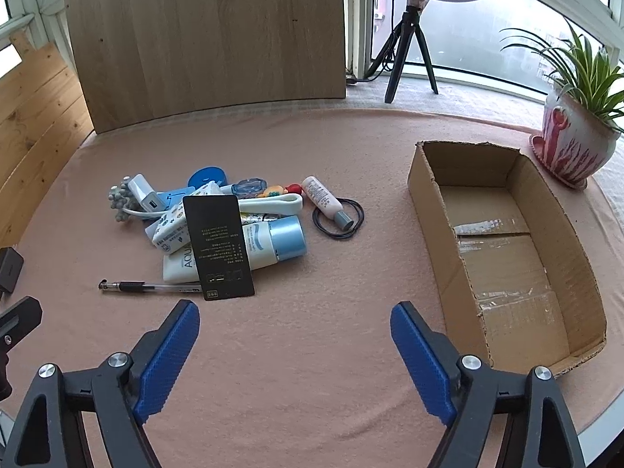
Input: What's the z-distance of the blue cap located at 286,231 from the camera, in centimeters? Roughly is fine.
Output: 25 cm.
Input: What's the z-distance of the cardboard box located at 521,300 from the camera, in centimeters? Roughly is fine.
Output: 21 cm.
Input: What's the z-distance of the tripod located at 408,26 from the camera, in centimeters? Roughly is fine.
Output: 36 cm.
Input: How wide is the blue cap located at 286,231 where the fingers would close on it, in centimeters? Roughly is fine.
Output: 3 cm.
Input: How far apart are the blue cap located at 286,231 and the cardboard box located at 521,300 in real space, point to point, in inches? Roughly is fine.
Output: 10 in.
